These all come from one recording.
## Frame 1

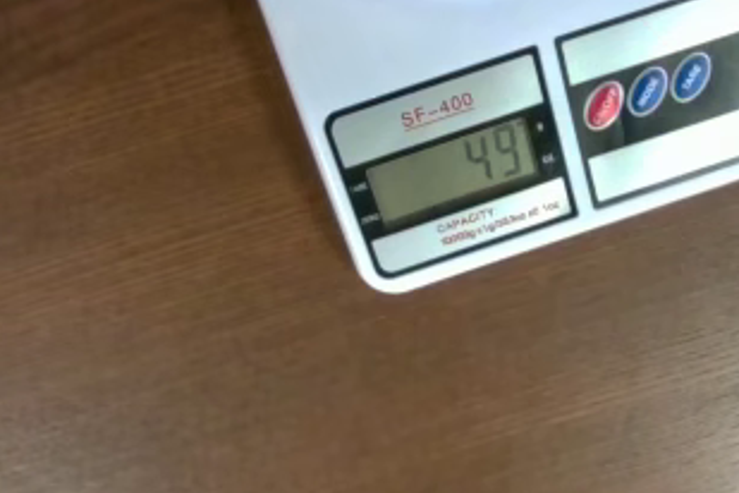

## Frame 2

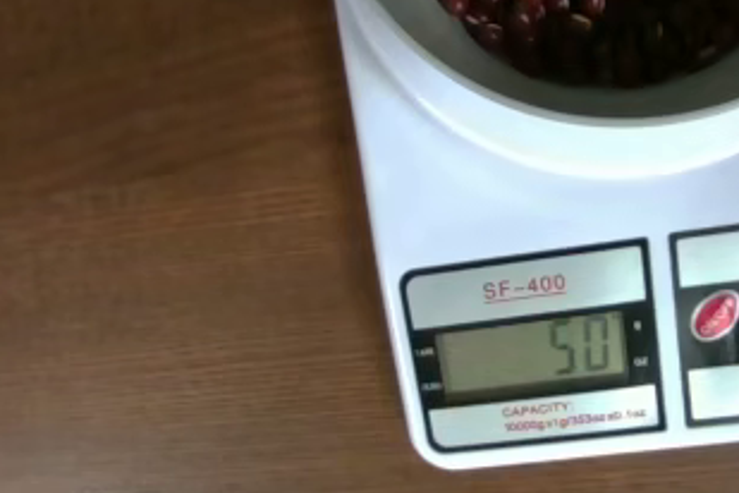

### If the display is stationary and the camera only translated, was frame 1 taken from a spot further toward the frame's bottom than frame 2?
yes

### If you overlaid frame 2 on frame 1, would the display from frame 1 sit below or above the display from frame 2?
above

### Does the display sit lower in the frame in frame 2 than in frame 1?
yes

